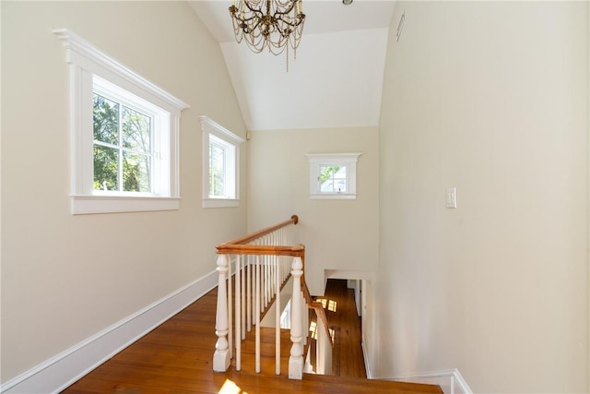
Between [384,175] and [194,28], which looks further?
[384,175]

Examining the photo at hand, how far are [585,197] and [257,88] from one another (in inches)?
153

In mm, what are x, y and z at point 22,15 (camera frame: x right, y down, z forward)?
(-1449, -966, 1322)

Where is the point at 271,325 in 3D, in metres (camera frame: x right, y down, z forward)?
(-0.37, 1.99, 3.86)

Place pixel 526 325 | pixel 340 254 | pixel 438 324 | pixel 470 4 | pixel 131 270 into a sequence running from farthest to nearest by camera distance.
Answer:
pixel 340 254, pixel 131 270, pixel 438 324, pixel 470 4, pixel 526 325

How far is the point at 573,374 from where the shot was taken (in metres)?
0.75

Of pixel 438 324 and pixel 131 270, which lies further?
pixel 131 270

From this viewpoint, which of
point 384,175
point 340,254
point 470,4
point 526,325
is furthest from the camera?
point 340,254

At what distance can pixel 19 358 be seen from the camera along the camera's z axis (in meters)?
1.33

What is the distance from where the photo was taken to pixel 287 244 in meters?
4.10

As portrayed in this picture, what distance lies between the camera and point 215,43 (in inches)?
132

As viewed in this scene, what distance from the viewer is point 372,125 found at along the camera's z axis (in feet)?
14.1

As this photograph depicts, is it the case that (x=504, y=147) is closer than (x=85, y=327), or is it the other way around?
(x=504, y=147)

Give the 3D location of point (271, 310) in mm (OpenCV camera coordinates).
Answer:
(-364, 1756, 3848)

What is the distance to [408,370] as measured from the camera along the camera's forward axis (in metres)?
2.27

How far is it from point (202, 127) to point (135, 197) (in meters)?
1.28

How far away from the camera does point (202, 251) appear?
304 centimetres

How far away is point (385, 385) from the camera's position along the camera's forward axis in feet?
5.16

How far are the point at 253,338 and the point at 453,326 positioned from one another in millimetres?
1531

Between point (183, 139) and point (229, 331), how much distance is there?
197cm

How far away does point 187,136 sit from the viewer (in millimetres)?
2748

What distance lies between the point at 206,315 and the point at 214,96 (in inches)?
105

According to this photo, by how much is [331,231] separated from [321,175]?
102cm
